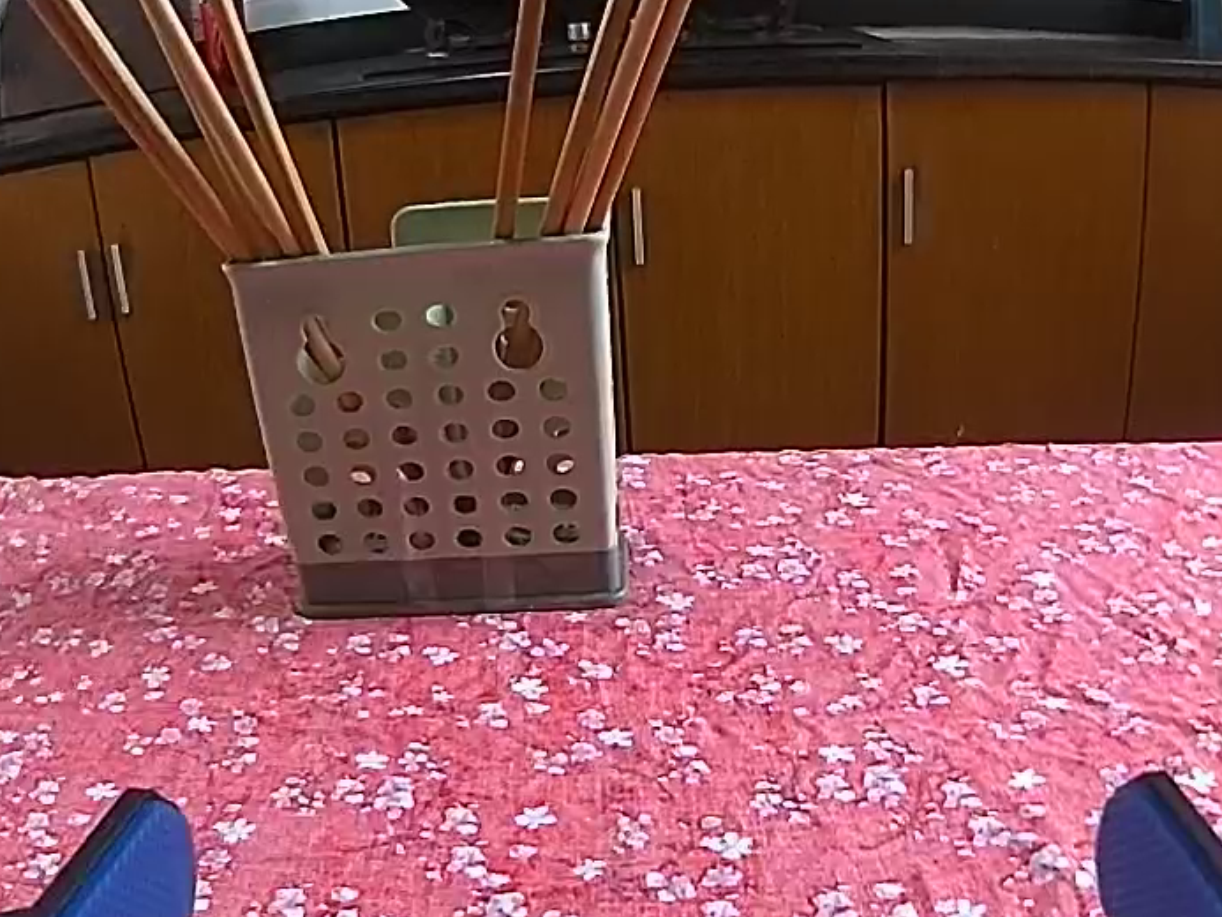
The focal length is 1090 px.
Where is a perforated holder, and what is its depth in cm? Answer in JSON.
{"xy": [439, 468], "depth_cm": 39.1}
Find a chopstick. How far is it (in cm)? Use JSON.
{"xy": [607, 62], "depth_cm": 31.6}
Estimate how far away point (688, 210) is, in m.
1.484
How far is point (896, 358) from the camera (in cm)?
159.5
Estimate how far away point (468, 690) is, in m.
0.369
